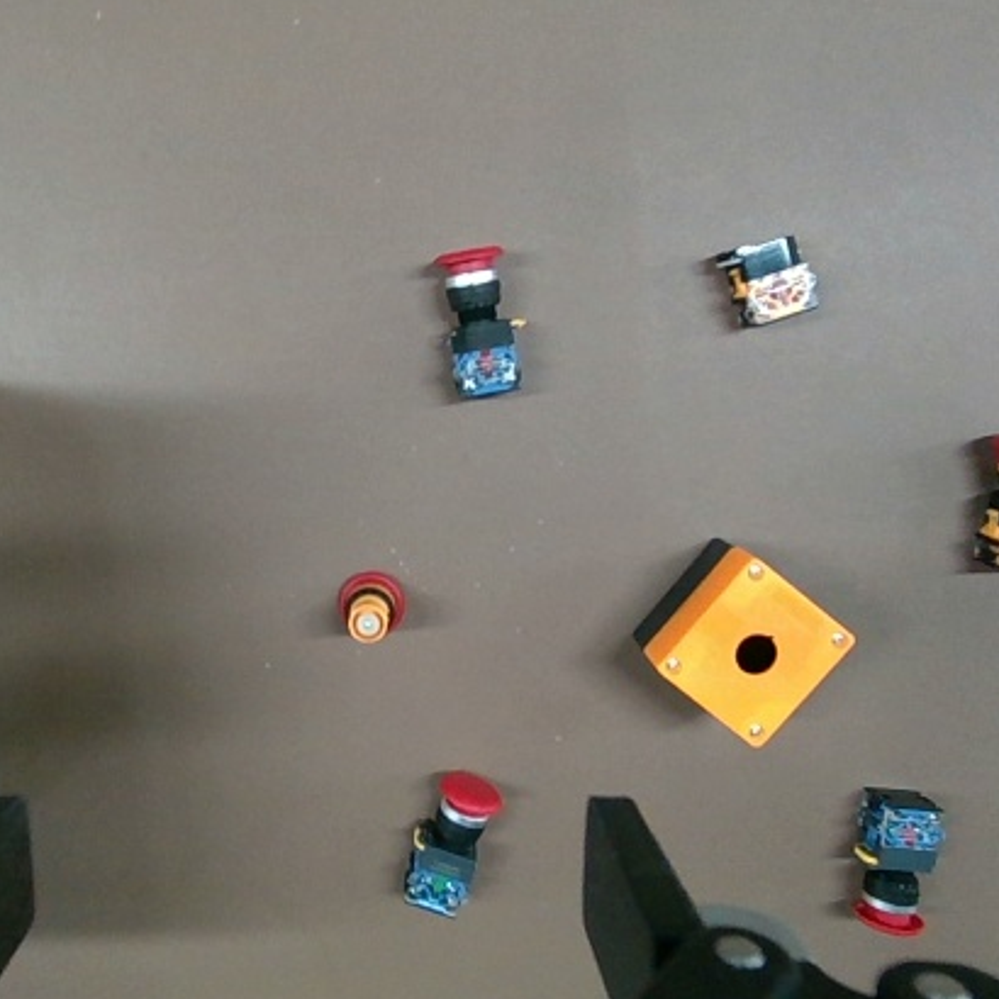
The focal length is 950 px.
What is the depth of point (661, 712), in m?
0.557
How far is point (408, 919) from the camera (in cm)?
58.2
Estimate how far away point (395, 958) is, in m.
0.587
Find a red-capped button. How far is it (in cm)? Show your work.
Pixel: (469, 795)
Edges: (443, 786), (500, 805)
Apparent size = √((500 − 443)² + (805 − 786)²) = 60 px
Physical size ≈ 3.5 cm
Distance from the camera = focal length × physical size ÷ apparent size = 950 × 3.5 ÷ 60 = 55.4 cm
